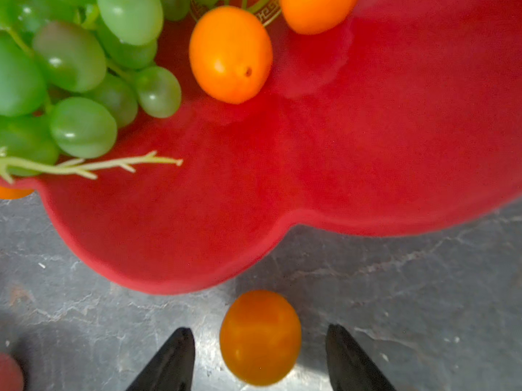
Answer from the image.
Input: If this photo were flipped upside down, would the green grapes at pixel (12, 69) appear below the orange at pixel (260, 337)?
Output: yes
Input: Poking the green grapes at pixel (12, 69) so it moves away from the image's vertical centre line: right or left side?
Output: right
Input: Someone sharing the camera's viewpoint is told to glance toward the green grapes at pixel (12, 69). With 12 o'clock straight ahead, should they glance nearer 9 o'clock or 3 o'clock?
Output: 9 o'clock
